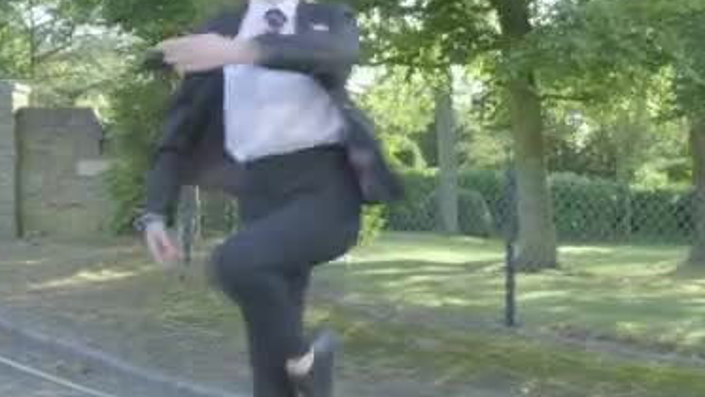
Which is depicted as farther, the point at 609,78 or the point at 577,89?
the point at 577,89

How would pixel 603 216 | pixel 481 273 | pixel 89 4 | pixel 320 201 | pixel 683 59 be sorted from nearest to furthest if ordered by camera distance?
pixel 320 201 → pixel 683 59 → pixel 89 4 → pixel 481 273 → pixel 603 216

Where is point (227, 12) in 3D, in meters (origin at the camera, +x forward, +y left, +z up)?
(4.03, 0.35, 0.52)

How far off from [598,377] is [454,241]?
20321 mm

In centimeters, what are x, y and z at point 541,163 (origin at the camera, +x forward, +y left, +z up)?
(1980, -263, 49)

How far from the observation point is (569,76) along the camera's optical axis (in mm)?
9826

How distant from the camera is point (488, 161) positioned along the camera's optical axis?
1855 inches

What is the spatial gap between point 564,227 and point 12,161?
14.6 m

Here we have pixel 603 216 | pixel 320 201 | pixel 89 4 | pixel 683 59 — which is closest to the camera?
pixel 320 201

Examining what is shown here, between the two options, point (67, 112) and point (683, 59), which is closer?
point (683, 59)

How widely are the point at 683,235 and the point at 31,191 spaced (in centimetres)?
1464

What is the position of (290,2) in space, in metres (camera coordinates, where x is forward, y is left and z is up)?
(3.88, 0.17, 0.53)

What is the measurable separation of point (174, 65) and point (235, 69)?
0.19m

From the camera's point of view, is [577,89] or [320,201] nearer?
[320,201]

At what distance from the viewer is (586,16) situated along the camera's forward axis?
8.76 metres

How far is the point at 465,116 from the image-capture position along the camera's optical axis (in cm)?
4401

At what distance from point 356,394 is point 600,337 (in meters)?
4.19

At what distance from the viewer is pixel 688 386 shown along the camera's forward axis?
10234mm

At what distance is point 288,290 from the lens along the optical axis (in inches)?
149

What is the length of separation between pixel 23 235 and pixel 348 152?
1973 cm

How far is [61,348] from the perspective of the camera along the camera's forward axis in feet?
36.2

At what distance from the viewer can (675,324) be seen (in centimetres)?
1418

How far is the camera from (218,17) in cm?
404
